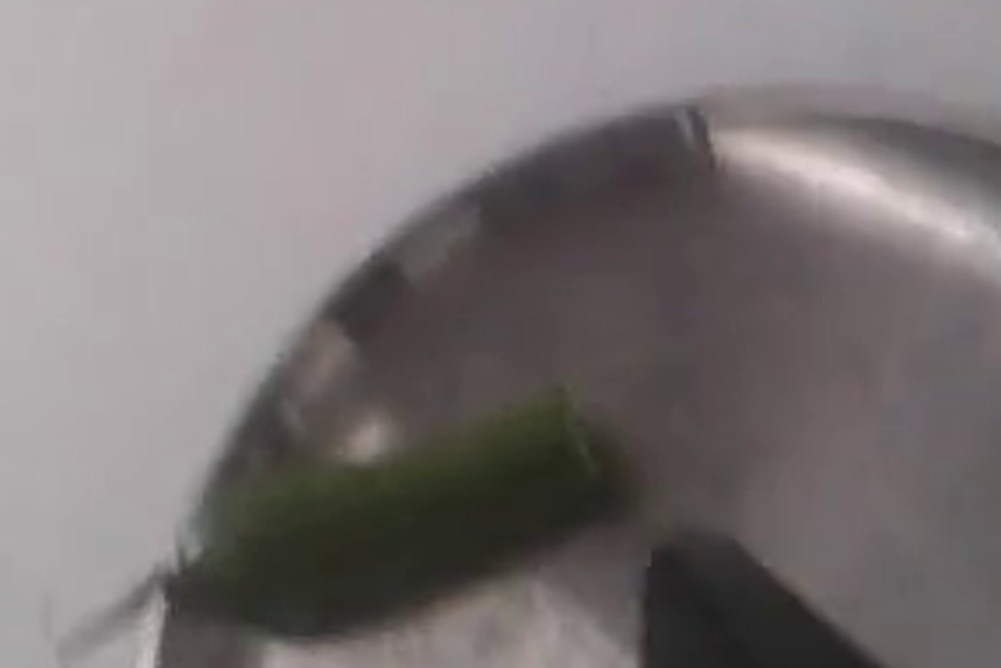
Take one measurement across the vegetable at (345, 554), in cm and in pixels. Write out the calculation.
Real span ≈ 4.0 cm
Endpoints: (320, 464), (367, 632)
Span in the image = √((367 - 320)² + (632 - 464)²) = 174 px
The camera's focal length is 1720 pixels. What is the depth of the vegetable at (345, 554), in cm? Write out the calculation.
Depth = focal length × real span / span in the image = 1720 × 4.0 / 174 = 39.5 cm
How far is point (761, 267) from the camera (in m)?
0.37
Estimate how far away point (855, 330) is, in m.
0.36
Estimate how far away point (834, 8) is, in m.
0.40
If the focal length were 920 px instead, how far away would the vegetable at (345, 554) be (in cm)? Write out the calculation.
Depth = focal length × real span / span in the image = 920 × 4.0 / 174 = 21.1 cm
